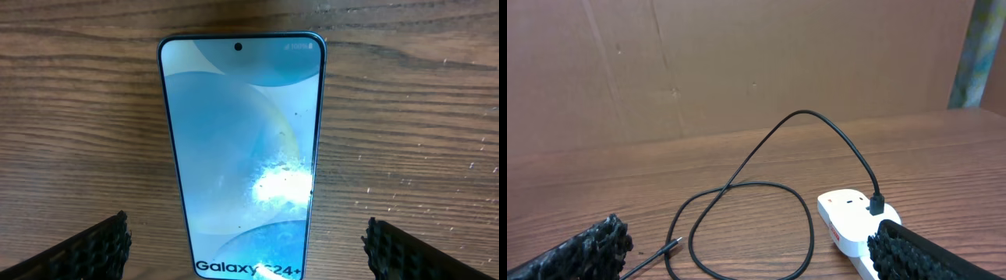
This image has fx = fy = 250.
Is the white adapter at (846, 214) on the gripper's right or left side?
right
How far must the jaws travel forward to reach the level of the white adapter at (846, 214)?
14.2 cm
